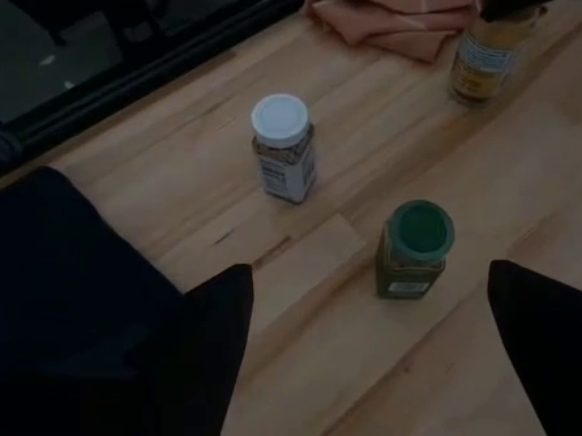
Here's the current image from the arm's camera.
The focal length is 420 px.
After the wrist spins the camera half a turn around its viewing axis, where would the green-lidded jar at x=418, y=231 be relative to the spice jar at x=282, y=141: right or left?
left
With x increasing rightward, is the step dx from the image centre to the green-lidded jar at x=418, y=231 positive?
yes
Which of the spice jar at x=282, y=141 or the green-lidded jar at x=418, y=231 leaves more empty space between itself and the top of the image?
the green-lidded jar
